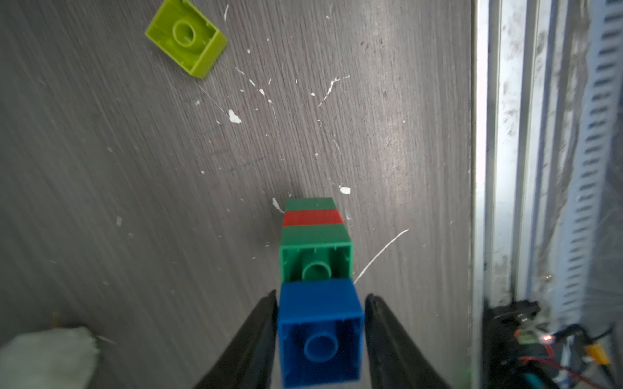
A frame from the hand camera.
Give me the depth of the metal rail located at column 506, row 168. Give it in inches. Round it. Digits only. 8
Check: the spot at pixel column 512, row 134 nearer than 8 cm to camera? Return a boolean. false
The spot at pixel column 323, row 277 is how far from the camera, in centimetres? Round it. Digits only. 10
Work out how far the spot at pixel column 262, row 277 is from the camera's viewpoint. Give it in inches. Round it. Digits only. 8
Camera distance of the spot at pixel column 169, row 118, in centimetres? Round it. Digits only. 16
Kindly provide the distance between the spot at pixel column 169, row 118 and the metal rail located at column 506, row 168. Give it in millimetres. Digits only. 288
